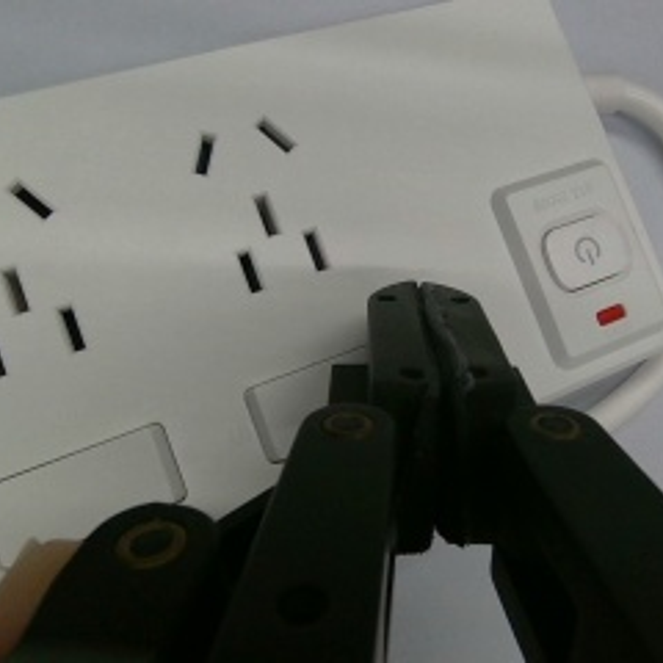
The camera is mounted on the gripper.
Q: Which border of the image, right or left, is farther from the power strip?
A: right
Q: Suppose you stand behind the camera facing the same way. Which shoulder, right or left, is the power strip closer to?
A: left
Q: Sweeping sideways from the photo's centre, which direction gets you to the power button at <584, 244> before you hit the edge, left or right?
A: right
